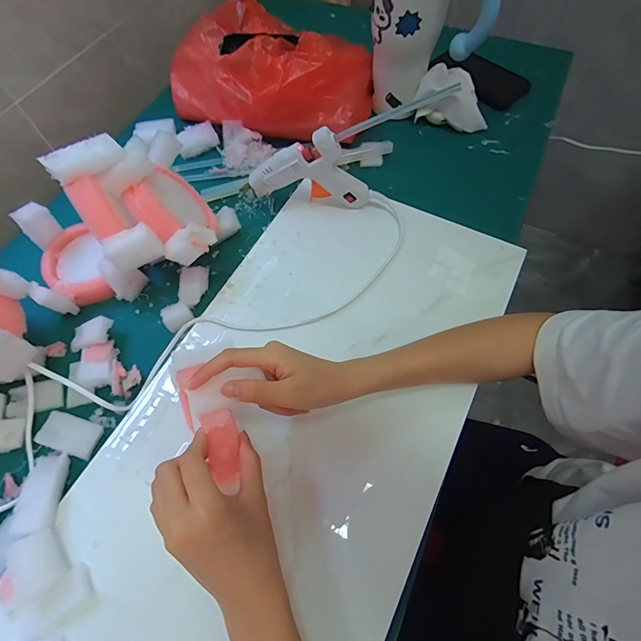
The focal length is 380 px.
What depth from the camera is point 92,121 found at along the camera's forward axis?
2.111 feet

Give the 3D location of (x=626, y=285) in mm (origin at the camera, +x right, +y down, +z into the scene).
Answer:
(999, -114, 1229)

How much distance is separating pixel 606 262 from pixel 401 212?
1194mm

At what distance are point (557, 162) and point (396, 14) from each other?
2.903ft

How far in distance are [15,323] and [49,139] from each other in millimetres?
390

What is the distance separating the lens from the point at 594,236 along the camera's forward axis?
126.9cm

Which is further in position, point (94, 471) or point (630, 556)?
point (94, 471)

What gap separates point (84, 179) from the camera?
1.155ft

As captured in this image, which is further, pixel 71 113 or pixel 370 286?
pixel 71 113

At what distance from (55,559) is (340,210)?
0.453 m

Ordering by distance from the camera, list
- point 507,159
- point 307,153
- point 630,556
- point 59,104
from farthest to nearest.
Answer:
point 59,104 → point 507,159 → point 307,153 → point 630,556

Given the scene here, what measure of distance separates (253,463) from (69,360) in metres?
0.264

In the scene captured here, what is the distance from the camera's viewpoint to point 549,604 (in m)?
0.276

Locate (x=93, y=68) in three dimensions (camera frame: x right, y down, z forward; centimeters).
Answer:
(-37.2, -41.3, 61.5)

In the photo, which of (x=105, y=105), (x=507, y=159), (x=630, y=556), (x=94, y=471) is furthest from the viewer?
(x=105, y=105)

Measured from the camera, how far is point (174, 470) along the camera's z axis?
25.0 cm

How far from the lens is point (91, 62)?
1.997ft

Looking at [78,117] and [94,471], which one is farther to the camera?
[78,117]

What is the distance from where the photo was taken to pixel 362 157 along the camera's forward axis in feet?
1.732

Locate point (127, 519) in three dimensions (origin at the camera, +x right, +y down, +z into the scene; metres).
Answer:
(-0.172, 0.177, 0.334)

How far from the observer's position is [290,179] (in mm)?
441

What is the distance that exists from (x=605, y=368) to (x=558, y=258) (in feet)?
4.028

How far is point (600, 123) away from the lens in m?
1.001
